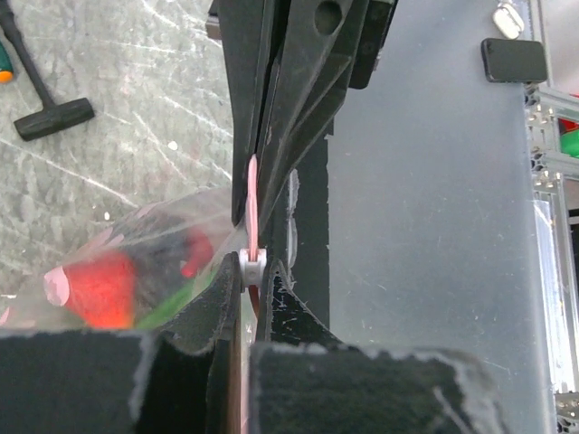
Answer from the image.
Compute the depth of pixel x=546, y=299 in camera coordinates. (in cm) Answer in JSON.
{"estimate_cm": 63.0}

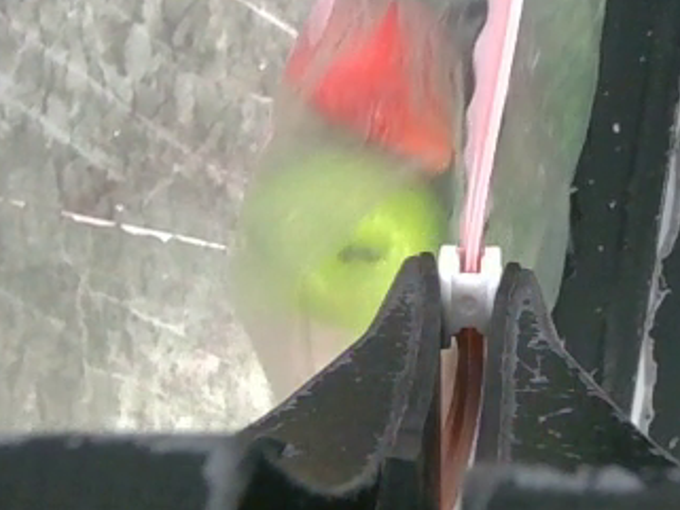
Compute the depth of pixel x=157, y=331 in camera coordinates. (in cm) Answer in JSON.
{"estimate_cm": 45.3}

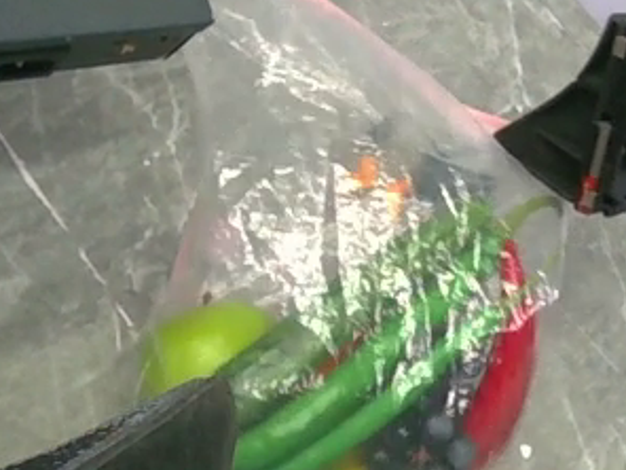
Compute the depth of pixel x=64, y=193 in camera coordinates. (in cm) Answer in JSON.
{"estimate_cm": 59.2}

